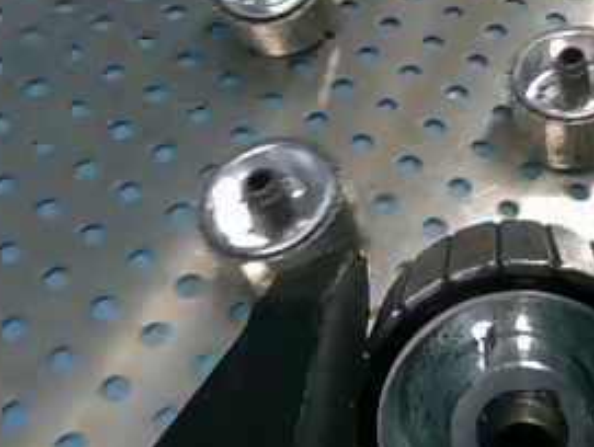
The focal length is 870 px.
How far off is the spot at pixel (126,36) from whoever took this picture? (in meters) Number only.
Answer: 0.271
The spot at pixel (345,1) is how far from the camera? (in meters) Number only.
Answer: 0.275
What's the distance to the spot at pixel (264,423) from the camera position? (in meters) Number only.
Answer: 0.069
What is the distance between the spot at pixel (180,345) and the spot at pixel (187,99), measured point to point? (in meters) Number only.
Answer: 0.078
